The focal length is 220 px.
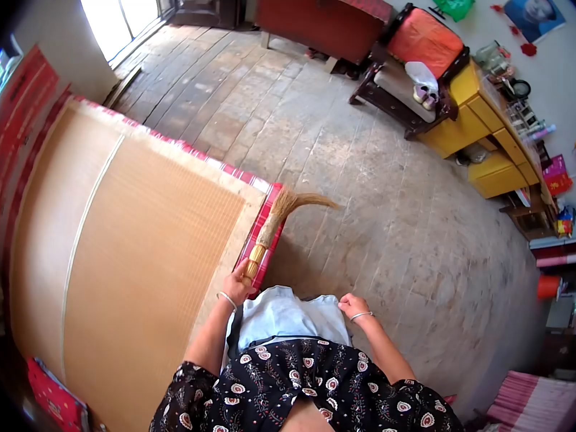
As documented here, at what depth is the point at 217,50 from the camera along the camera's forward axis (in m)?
1.456

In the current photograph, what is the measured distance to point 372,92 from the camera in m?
1.355

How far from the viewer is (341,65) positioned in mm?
1478

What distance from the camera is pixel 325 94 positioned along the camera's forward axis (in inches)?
61.45

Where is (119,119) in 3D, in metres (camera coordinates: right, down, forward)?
(-0.827, -0.461, 0.769)

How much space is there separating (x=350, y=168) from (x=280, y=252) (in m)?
0.754

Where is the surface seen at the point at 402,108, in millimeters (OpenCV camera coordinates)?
(824, -785, 1326)

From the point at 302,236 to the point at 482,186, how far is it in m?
2.109

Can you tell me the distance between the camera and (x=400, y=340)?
1.350 meters

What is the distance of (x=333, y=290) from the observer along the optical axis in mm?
1352

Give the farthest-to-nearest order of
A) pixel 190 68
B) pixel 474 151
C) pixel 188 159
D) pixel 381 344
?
1. pixel 474 151
2. pixel 190 68
3. pixel 188 159
4. pixel 381 344

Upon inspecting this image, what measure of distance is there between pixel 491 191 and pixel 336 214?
198.7 cm

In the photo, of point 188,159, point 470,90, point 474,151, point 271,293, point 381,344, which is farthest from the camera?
point 474,151

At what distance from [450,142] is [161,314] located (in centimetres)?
222.8

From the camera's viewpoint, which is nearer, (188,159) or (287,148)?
(188,159)

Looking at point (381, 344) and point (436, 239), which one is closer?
point (381, 344)

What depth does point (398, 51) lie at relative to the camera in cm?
121.4

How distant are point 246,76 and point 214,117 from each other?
0.448 metres

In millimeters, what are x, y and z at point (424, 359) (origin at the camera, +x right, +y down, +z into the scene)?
(1120, 1219, 1309)

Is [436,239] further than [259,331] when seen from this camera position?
Yes

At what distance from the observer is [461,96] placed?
1.075 m

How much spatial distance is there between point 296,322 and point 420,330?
155.4cm

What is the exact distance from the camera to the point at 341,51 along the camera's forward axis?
1443 millimetres
